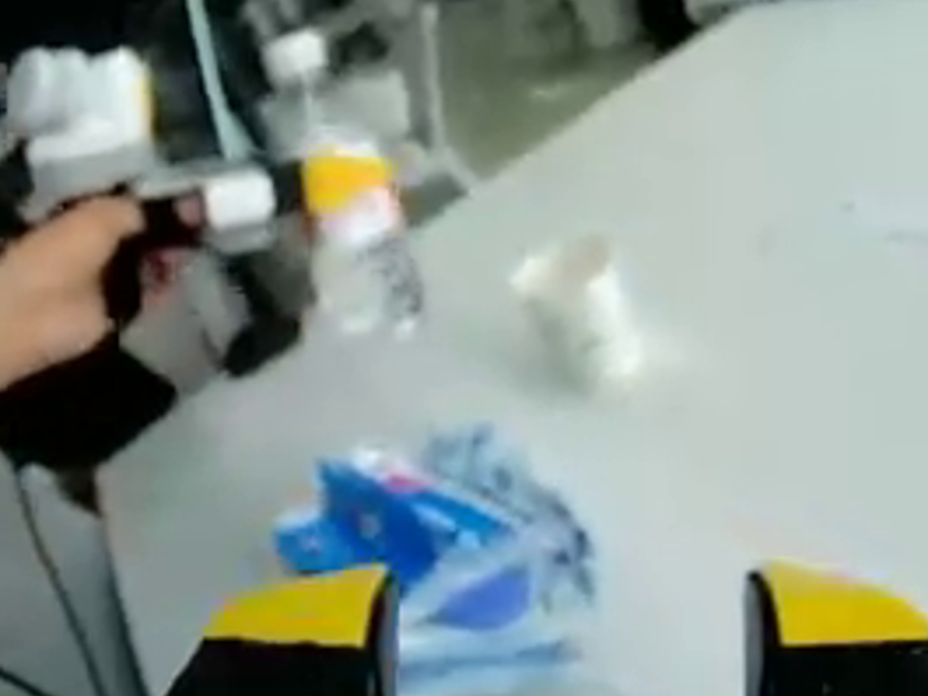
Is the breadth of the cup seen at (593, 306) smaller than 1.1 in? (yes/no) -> No.
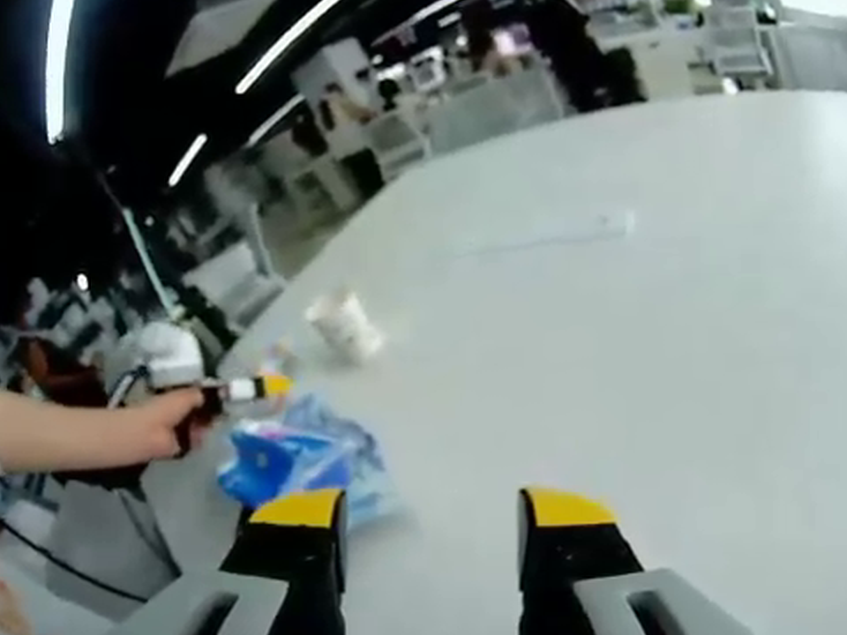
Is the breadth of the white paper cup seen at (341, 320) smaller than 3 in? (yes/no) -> Yes.
